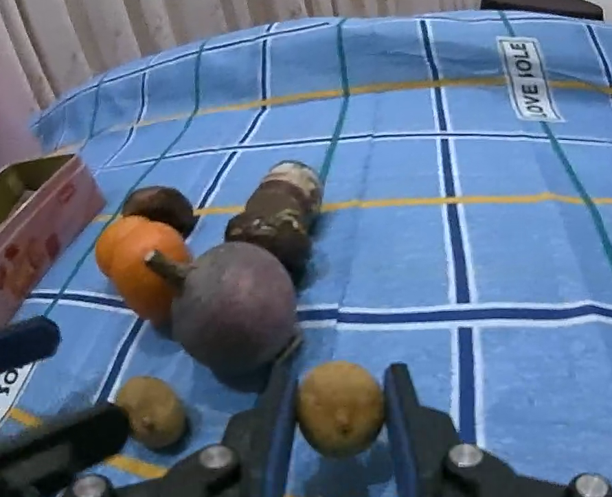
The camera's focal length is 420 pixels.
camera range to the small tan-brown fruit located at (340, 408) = 10.4 centimetres
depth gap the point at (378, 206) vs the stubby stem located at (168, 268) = 8.0 centimetres
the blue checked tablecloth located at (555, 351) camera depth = 13.2 centimetres
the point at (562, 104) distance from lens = 28.0 centimetres
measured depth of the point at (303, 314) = 17.9 centimetres
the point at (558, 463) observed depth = 10.1 centimetres
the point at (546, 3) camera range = 148.9 centimetres
